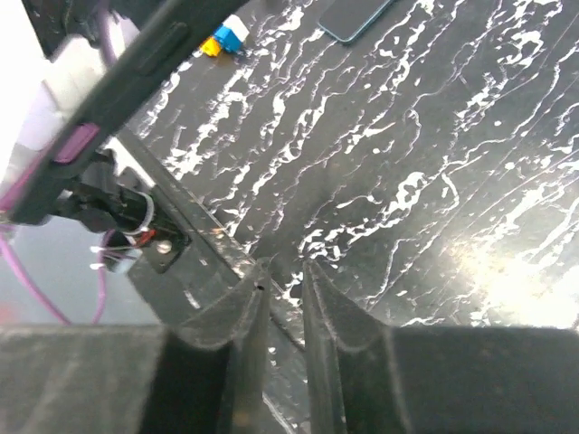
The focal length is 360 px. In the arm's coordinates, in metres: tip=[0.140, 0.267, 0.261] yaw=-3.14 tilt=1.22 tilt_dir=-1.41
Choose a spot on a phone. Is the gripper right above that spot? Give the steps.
Phone: at (346, 18)
Going straight down, the gripper lands at: (386, 308)
Offset right in the picture ~ -0.017 m
Offset up in the picture ~ 0.381 m
Picture right, in the arm's axes = (cos(yaw), sin(yaw)) = (cos(-3.14), sin(-3.14)) = (-1.000, -0.002)
Picture up, in the arm's axes = (-sin(yaw), cos(yaw)) = (0.002, -1.000)
Move = offset right * picture right + offset up * picture up = -0.017 * (-1.000, -0.002) + 0.381 * (0.002, -1.000) = (0.018, -0.381) m
Goal = tip + move = (0.140, 0.267) + (0.018, -0.381) = (0.158, -0.114) m
Length of the move = sqrt(0.018**2 + (-0.381)**2) = 0.381 m
Lined up (within 0.02 m)? 0.381 >= 0.02, so no
